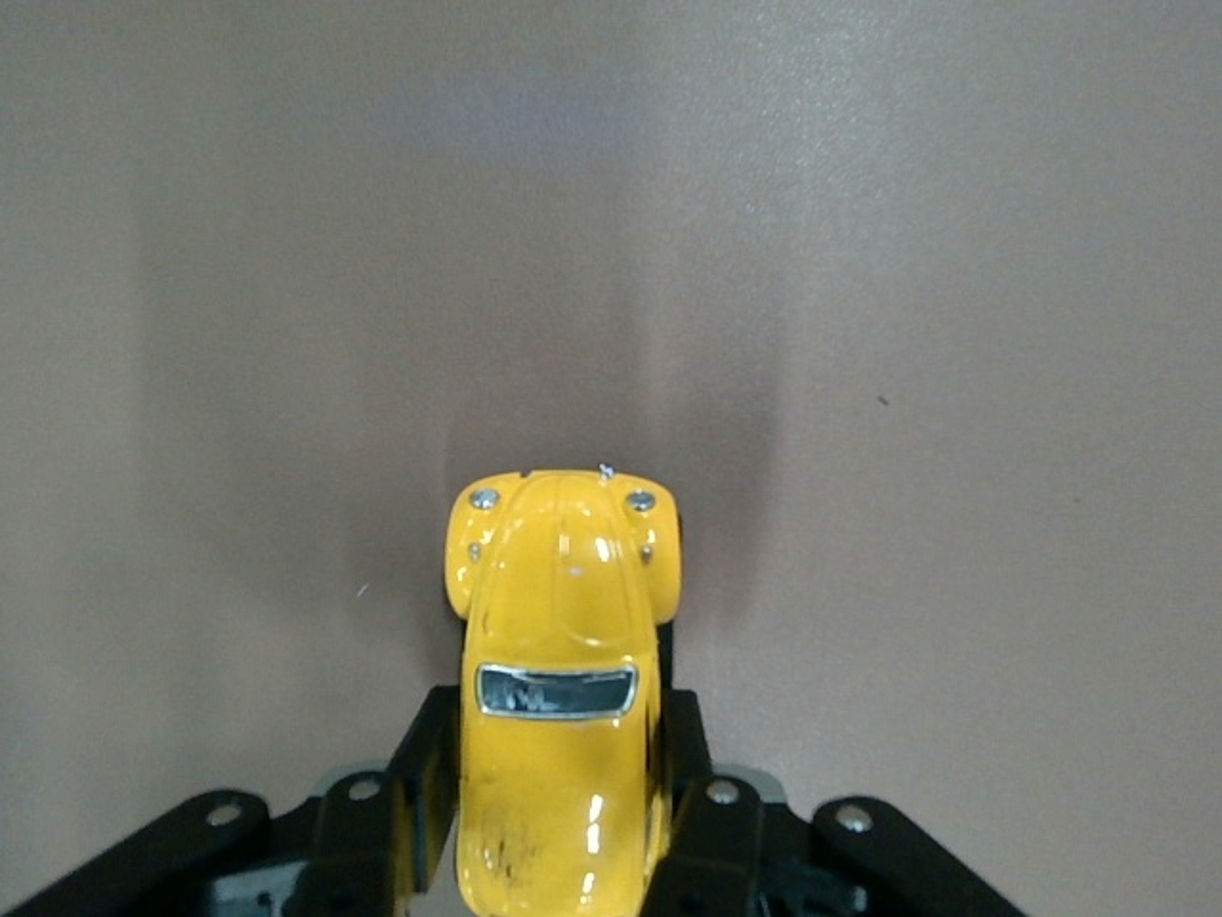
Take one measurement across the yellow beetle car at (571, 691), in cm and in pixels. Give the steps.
Real size ≈ 3.6 cm
Opposite edges: (463, 691), (659, 691)
Size in pixels = 659 − 463 = 196 px
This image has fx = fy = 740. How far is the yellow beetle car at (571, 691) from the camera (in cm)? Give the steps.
Depth = focal length × real size / size in pixels = 740 × 3.6 / 196 = 13.6 cm
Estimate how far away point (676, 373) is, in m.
0.159
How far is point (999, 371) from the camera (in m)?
0.159
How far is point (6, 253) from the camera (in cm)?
15.5
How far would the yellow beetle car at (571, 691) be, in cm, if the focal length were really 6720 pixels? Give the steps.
Depth = focal length × real size / size in pixels = 6720 × 3.6 / 196 = 123.4 cm
